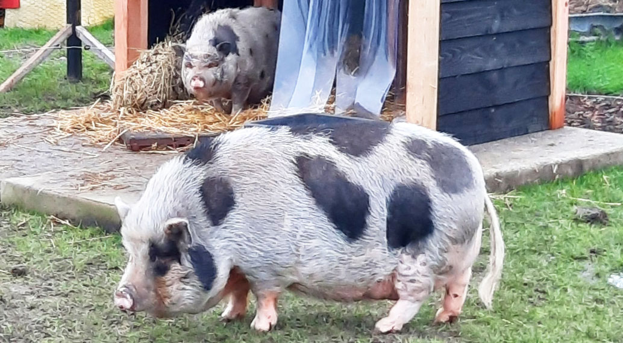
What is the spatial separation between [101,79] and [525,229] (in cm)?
536

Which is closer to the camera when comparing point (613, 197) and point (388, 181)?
point (388, 181)

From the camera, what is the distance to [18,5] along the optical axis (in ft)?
43.9

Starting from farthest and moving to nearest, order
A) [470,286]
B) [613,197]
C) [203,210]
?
1. [613,197]
2. [470,286]
3. [203,210]

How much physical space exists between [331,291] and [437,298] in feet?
2.25

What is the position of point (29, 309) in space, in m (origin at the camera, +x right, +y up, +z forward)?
(-1.08, -0.52, 3.98)

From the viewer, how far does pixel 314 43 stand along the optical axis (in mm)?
6359

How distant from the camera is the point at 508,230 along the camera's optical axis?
498cm

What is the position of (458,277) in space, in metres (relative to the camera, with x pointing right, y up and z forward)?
(0.52, -0.37, 3.67)

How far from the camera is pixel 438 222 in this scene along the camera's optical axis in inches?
139

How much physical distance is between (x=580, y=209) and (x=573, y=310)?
1385 millimetres

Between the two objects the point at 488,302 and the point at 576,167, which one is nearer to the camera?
the point at 488,302

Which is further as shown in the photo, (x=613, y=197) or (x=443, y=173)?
(x=613, y=197)

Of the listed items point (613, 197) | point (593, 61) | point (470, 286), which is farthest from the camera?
point (593, 61)

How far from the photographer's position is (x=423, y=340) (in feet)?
11.7

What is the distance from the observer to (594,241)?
189 inches

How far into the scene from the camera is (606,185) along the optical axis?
228 inches

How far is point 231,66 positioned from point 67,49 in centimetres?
252

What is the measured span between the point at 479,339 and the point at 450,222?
0.44 m

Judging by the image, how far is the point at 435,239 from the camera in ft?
11.6

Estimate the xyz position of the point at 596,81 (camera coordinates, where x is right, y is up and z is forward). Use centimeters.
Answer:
(246, 78, 903)

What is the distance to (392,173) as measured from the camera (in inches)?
139

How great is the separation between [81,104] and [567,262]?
4.79 m
